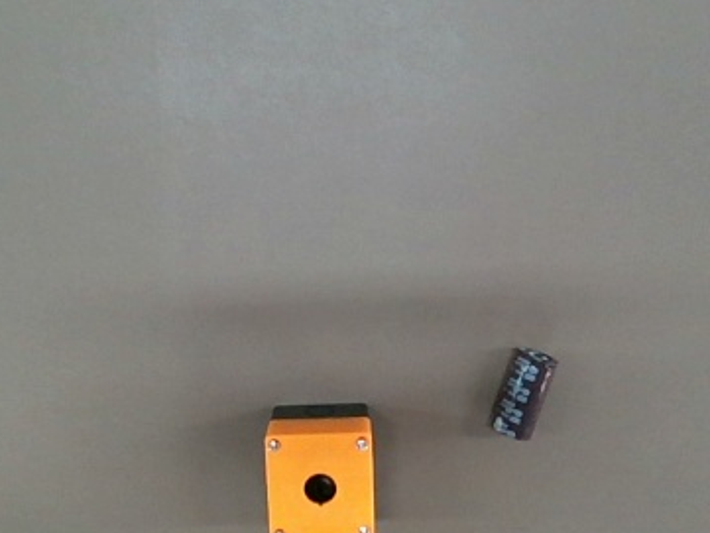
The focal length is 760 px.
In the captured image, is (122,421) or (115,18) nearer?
(115,18)

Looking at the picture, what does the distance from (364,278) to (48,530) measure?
1.027ft

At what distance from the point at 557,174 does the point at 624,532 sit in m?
0.279

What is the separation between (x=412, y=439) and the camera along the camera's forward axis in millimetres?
567

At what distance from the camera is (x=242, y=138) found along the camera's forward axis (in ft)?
1.747

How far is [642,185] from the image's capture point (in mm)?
541

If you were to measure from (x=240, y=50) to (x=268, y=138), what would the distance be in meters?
0.062

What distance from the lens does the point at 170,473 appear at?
1.865 feet

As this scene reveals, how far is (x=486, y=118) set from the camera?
0.533 m

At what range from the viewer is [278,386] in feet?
1.836

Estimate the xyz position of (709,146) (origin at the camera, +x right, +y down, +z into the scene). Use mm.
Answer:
(247, -84, 538)

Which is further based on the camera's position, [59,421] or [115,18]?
[59,421]

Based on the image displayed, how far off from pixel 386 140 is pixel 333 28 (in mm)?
84

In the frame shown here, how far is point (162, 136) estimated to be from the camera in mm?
531

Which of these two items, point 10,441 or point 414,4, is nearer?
point 414,4

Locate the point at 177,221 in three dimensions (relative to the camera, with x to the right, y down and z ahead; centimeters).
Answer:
(-12.6, -3.2, 54.0)

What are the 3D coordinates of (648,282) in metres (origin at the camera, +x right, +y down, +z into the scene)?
(0.211, 0.011, 0.552)

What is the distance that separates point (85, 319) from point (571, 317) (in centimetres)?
35.4

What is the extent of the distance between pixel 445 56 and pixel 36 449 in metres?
0.415

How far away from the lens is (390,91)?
52.9cm

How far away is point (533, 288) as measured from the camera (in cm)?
55.1
